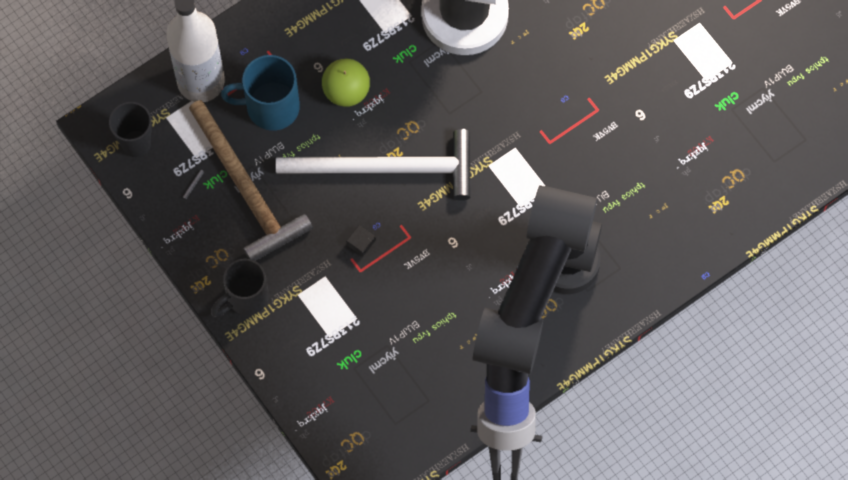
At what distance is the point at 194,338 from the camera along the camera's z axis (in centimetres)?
525.1

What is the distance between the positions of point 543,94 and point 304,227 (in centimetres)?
44.3

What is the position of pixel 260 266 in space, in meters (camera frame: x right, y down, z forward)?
(-0.251, 0.041, 4.504)

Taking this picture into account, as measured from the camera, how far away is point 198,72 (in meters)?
4.569

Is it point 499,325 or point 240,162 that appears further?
point 240,162

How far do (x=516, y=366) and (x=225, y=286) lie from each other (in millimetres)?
612

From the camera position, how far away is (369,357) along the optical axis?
14.880 ft

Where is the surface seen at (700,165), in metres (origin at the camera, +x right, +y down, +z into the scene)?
(0.436, -0.118, 4.637)

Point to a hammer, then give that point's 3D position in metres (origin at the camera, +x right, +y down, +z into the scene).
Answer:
(394,165), at (-0.046, -0.117, 4.616)

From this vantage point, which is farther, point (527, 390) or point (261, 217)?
point (261, 217)

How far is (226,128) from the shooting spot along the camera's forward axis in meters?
4.666

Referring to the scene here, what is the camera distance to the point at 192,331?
206.90 inches

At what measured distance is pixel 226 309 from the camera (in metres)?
4.540

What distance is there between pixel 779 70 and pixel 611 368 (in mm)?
767

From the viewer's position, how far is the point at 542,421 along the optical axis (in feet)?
17.035

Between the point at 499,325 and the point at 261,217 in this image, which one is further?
the point at 261,217

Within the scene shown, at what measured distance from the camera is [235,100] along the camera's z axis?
4647 millimetres

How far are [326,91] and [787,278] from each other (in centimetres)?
107.4
